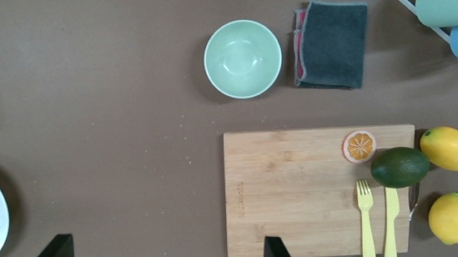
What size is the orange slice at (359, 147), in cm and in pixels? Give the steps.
Actual span ~ 5.7 cm
Endpoints: (359, 130), (359, 163)
Apparent span = 163 - 130 = 33 px
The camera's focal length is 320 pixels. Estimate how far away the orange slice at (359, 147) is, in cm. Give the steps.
Depth = focal length * actual span / apparent span = 320 * 5.7 / 33 = 55.3 cm
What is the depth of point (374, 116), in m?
0.563
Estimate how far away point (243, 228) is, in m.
0.585
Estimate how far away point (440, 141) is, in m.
0.523
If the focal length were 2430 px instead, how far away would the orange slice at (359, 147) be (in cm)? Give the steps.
Depth = focal length * actual span / apparent span = 2430 * 5.7 / 33 = 419.7 cm
